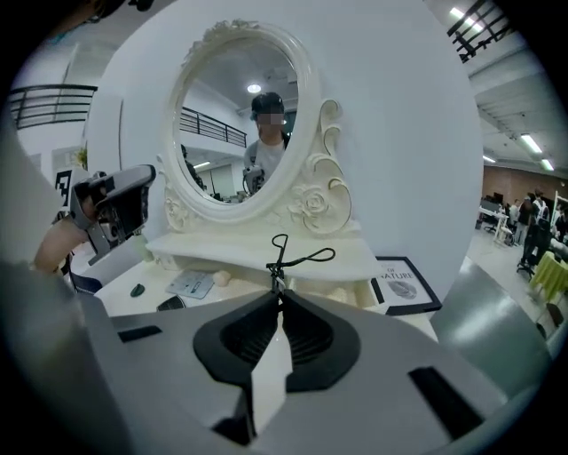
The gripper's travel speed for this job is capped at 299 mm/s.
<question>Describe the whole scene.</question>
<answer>A white vanity with an ornate mirror stands against a pale wall, and the mirror reflects someone wearing a dark cap. A gripper in the foreground is near a pair of black scissors, with a few small items and a framed picture on the table below. To the right, the room opens into a workspace with ceiling lights and people in the background.</answer>
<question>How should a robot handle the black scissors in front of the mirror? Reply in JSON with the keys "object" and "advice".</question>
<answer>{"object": "black scissors", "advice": "Grip them firmly but gently, keep the blades pointed away from people, and avoid knocking them against the mirror."}</answer>
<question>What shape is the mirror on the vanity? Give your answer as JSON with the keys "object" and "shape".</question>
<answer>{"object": "mirror", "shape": "oval"}</answer>
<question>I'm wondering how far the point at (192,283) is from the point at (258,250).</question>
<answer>23.0 centimetres</answer>
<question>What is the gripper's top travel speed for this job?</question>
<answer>The gripper's travel speed is capped at 299 mm/s.</answer>
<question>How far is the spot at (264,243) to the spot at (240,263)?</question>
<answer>8.4 centimetres</answer>
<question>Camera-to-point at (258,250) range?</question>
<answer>31.2 centimetres</answer>
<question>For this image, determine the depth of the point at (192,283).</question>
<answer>32.1 centimetres</answer>
